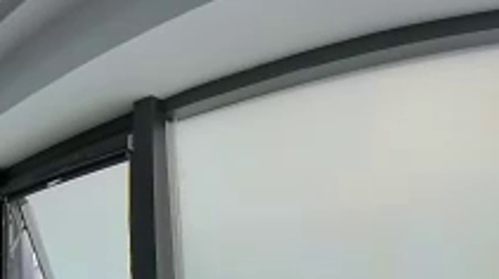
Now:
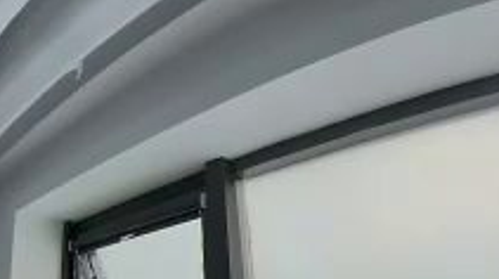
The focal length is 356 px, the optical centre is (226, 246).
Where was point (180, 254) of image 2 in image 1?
[110, 198]
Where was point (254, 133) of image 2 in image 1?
[185, 70]
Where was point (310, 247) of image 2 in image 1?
[242, 194]
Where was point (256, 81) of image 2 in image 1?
[183, 9]
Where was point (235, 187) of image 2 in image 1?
[165, 129]
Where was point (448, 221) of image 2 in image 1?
[386, 171]
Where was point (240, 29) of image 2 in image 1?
out of view
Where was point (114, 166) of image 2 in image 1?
[38, 105]
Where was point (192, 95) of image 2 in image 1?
[117, 25]
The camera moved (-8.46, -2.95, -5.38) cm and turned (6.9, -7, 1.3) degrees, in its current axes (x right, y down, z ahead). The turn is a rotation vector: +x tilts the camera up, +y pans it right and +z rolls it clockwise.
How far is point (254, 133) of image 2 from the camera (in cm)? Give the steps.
Same point in image 1: (185, 70)
Lens distortion: too large to triangulate
Estimated depth: about 98.8 cm
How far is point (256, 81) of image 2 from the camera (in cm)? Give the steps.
Same point in image 1: (183, 9)
Lens distortion: too large to triangulate
Estimated depth: about 78.4 cm
